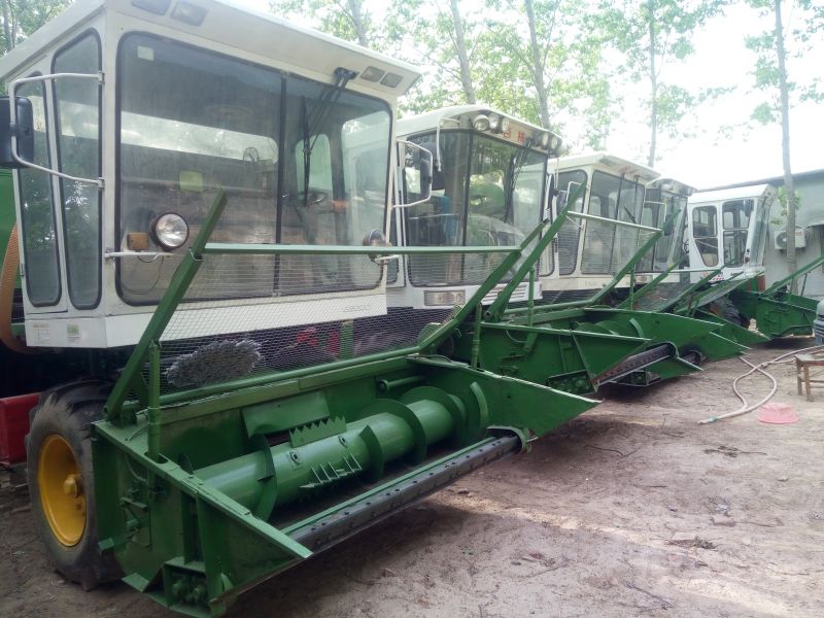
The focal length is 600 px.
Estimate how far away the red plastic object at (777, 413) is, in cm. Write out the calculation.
Edges: (757, 415), (798, 418)
Actual size ≈ 36.5 cm
Apparent size = √((798 − 757)² + (418 − 415)²) = 41 px
Distance from the camera = focal length × actual size / apparent size = 600 × 36.5 / 41 = 534.1 cm
